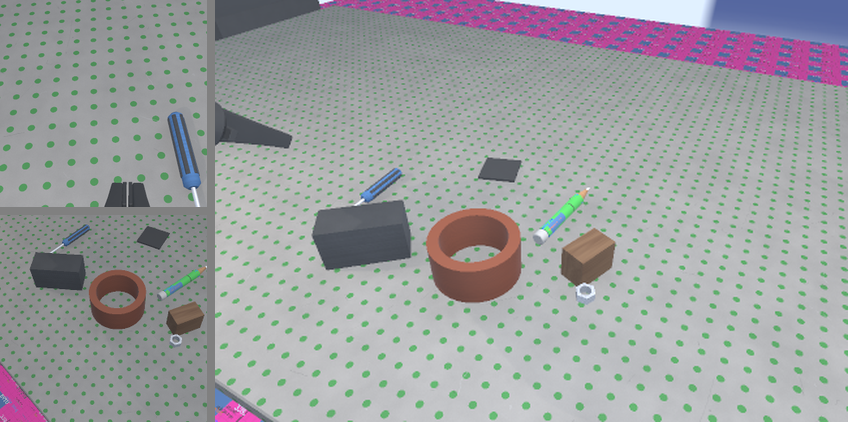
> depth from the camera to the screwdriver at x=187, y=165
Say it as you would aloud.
twenty-five centimetres
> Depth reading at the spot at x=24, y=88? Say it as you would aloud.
thirty-four centimetres
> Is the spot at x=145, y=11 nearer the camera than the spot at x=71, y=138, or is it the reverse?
the spot at x=71, y=138
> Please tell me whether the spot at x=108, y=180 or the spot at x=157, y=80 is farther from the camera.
the spot at x=157, y=80
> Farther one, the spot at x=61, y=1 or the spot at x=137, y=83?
the spot at x=61, y=1
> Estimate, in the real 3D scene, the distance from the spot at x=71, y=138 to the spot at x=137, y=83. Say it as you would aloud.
ten centimetres
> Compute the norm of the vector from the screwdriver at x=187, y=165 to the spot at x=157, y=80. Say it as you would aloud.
eleven centimetres
